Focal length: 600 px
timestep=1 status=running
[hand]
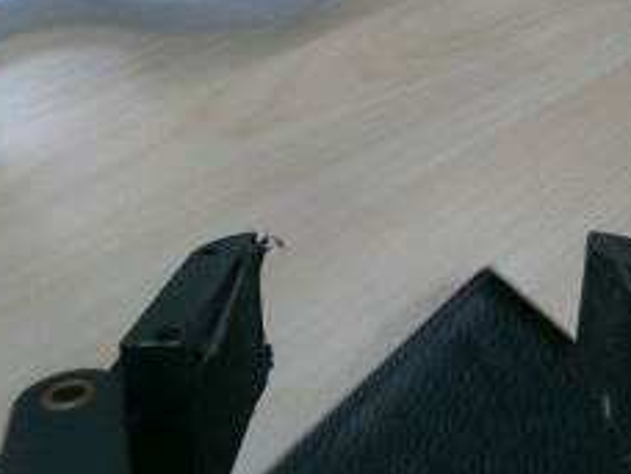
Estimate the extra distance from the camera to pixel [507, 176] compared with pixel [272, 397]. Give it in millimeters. About 46mm.
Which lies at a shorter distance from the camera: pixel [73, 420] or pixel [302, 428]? Pixel [73, 420].
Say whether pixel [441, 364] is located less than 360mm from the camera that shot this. Yes.
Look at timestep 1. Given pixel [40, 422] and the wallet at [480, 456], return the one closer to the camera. Pixel [40, 422].
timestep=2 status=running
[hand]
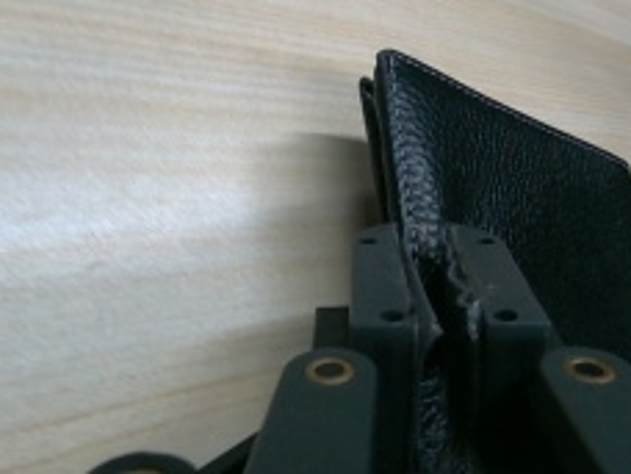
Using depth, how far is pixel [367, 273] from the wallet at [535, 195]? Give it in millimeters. About 77mm.
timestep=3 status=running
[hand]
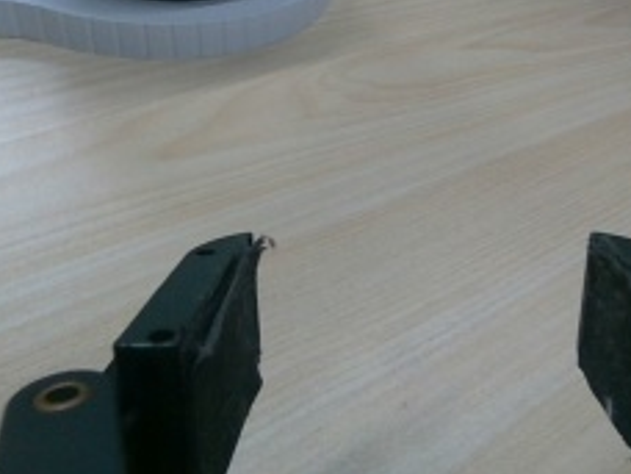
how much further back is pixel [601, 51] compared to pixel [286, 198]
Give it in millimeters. About 99mm.
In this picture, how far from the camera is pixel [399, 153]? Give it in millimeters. About 221mm.
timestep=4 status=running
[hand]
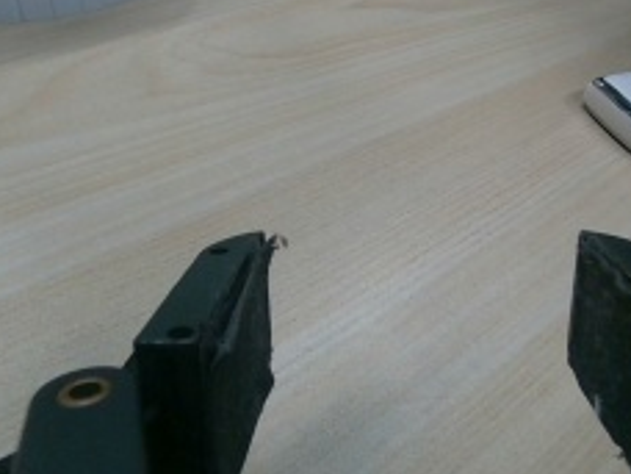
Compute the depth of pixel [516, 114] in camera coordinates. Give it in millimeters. About 223mm.
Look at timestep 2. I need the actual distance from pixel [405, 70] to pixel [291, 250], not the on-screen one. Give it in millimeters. About 42mm.
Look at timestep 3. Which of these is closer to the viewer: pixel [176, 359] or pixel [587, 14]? Pixel [176, 359].
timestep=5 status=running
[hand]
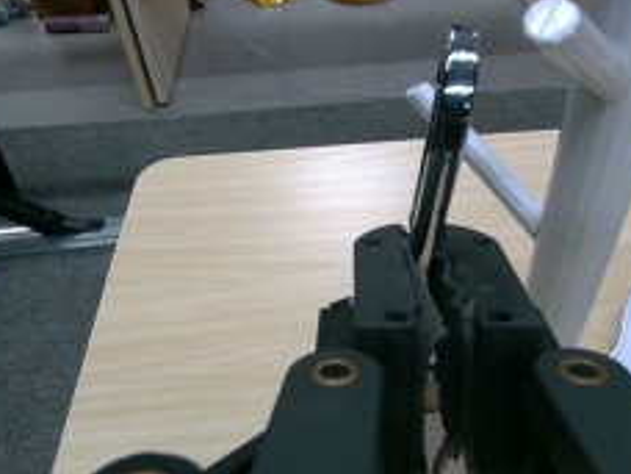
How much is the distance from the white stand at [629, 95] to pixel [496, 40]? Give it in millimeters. About 1876mm.
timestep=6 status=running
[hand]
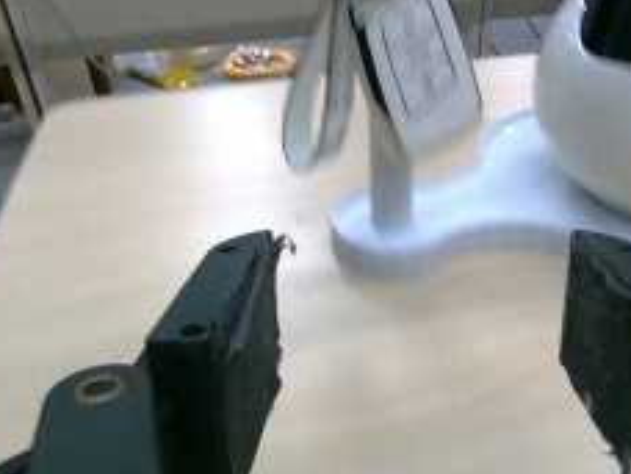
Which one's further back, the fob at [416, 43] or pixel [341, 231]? Pixel [341, 231].
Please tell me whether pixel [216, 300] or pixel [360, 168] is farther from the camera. Pixel [360, 168].
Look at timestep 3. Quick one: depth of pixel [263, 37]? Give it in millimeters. About 262mm.
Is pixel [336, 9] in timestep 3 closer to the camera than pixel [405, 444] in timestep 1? No.
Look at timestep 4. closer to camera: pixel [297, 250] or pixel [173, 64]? Pixel [297, 250].
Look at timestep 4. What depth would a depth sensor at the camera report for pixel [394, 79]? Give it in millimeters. About 226mm.
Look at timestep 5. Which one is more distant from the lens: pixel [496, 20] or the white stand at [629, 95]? Pixel [496, 20].
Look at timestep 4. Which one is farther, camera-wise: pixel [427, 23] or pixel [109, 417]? Pixel [427, 23].
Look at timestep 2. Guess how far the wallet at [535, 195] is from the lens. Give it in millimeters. About 146mm.
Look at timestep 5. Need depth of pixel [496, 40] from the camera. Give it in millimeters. About 1823mm.
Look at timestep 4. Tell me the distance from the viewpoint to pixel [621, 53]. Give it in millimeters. About 267mm.
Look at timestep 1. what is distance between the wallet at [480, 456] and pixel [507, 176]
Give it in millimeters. About 104mm.
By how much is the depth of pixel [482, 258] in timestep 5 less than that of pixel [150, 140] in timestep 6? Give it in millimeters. 307mm.
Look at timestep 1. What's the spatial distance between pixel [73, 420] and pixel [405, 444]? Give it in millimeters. About 108mm.
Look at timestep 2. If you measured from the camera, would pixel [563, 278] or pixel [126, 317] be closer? Pixel [126, 317].
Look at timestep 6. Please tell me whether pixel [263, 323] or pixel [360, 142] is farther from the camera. Pixel [360, 142].
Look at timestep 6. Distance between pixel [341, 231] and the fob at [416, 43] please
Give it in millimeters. About 94mm.
